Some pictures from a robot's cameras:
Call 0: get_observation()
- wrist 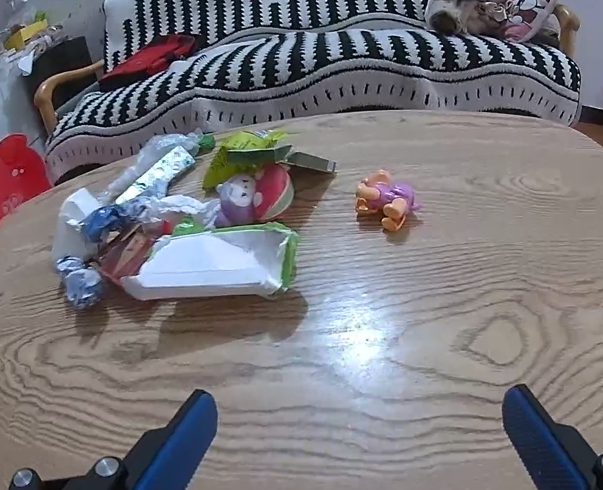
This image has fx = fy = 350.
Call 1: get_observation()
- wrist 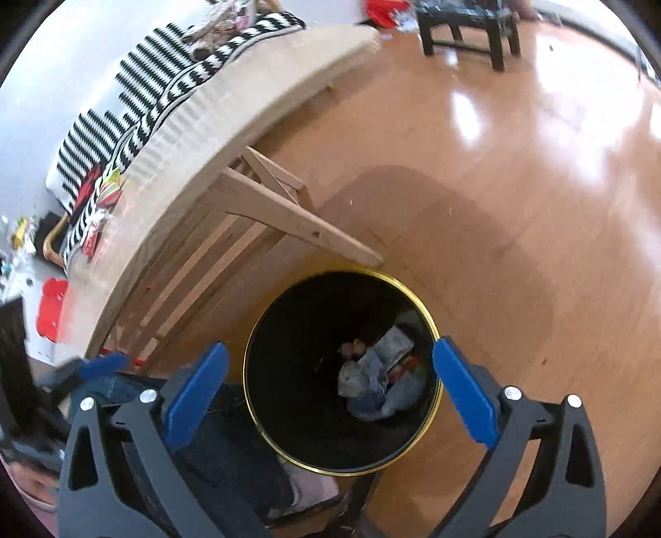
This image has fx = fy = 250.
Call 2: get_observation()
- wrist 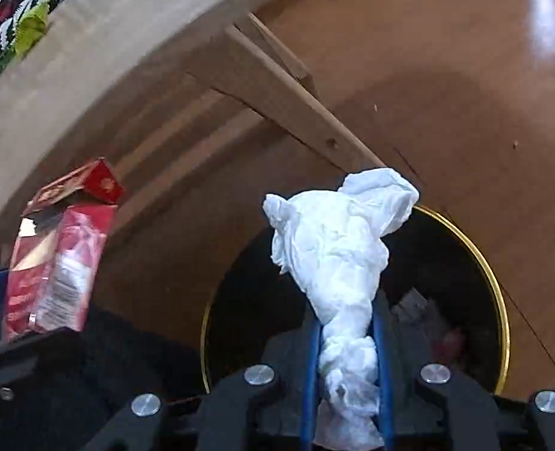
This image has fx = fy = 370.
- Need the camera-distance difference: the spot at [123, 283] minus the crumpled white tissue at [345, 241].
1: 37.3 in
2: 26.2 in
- 2: 26.2 in
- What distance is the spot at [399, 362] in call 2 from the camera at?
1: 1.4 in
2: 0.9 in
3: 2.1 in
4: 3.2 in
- 4: 3.2 in
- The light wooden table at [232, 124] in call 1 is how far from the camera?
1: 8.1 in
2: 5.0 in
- 1: 8.1 in
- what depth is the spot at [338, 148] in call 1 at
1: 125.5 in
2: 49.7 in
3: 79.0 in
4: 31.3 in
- 4: 31.3 in
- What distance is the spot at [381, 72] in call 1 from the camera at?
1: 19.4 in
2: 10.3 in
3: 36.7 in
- 3: 36.7 in
